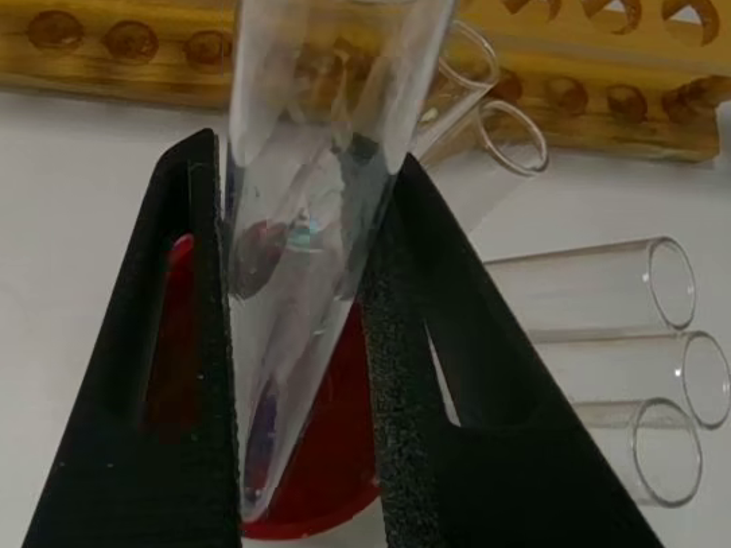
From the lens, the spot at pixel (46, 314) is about 0.29 m away.
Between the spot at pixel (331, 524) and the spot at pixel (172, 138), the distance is 0.16 m.
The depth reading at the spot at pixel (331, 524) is 0.22 m.
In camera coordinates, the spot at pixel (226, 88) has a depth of 0.32 m.
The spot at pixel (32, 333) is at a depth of 0.29 m.
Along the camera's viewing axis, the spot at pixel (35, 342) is 0.29 m out.
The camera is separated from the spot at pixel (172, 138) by 0.32 m.
